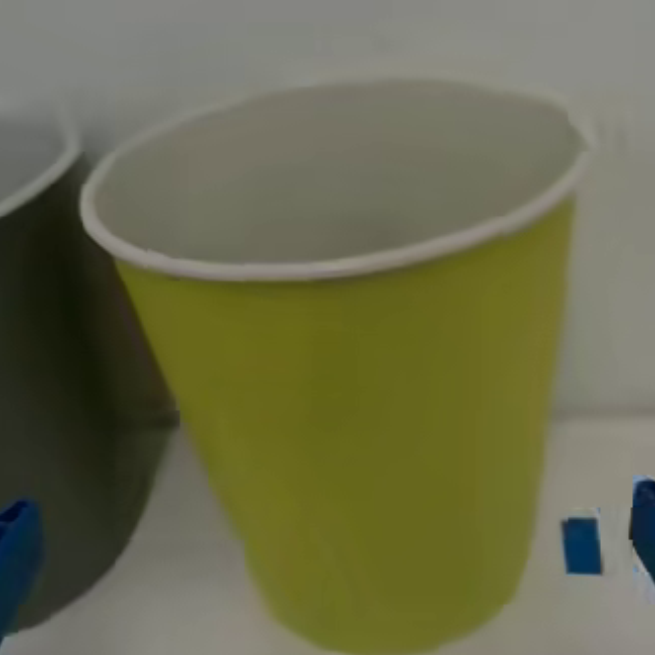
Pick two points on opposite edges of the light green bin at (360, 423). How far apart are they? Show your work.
Physical span ≈ 26.9 cm
Edge pixels: (272, 610), (347, 84)
Span in pixels = √((347 - 272)² + (610 - 84)²) = 531 px
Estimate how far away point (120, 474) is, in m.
0.448
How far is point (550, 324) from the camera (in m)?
0.315
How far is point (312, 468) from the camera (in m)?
0.307
